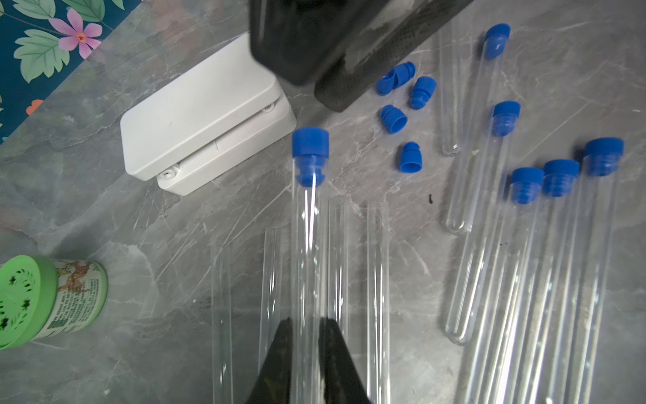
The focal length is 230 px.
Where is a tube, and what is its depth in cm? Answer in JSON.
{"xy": [478, 241], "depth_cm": 15.6}
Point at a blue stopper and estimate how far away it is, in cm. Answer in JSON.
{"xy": [411, 155], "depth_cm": 17.1}
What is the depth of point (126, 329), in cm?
20.8
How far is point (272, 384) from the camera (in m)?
0.063
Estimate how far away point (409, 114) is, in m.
0.192
